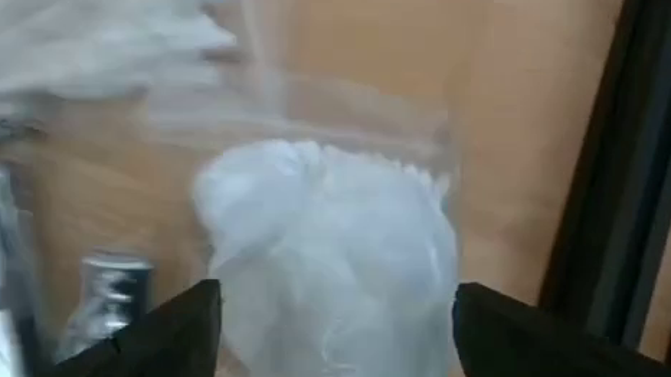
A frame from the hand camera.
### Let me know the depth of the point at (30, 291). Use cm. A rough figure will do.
~11 cm

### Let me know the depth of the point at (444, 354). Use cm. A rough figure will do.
~14 cm

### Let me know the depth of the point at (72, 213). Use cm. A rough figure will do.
~12 cm

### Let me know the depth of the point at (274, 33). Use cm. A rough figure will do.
~14 cm

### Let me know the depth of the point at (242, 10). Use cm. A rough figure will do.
~14 cm

